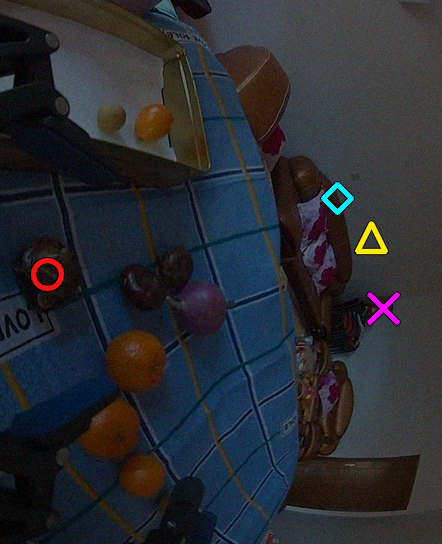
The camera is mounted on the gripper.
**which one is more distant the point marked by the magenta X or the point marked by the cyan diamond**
the point marked by the magenta X

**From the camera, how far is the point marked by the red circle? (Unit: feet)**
about 0.4 feet

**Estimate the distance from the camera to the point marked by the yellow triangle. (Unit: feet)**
about 9.8 feet

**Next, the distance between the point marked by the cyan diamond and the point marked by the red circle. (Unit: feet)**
about 9.5 feet

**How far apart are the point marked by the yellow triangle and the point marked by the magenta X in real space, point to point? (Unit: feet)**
about 5.1 feet

